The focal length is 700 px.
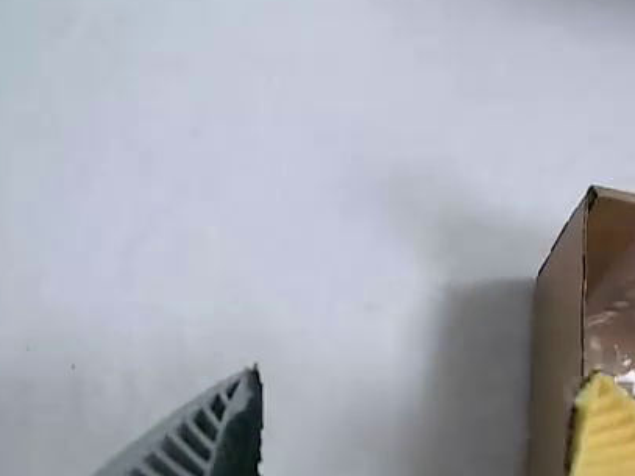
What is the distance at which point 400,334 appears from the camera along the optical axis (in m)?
0.246

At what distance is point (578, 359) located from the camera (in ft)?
0.646

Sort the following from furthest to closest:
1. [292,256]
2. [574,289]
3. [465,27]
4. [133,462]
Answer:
[465,27], [292,256], [574,289], [133,462]

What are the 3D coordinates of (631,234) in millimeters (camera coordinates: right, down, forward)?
(109, -1, 246)

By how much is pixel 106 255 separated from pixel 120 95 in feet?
0.269

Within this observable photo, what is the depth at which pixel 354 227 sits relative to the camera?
0.272 meters

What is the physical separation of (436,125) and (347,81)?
4.5cm

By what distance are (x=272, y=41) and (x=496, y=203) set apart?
130 mm

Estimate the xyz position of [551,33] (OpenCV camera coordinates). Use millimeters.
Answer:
(119, -104, 363)

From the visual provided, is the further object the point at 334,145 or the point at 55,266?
the point at 334,145

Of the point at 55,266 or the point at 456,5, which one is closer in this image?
the point at 55,266

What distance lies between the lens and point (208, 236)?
261mm

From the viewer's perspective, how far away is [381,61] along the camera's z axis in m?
0.333

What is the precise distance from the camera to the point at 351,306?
0.251 m

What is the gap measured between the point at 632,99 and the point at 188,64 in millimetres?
209

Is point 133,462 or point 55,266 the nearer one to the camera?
point 133,462

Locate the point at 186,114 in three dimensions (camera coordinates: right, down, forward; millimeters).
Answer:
(-55, -52, 297)

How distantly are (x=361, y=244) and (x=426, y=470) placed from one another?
0.087m

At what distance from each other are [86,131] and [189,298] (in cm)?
9.0

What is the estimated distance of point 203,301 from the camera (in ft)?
0.800

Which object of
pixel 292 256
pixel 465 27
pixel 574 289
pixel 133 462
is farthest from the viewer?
pixel 465 27

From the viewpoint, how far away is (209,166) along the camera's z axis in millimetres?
282

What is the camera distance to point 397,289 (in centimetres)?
25.7
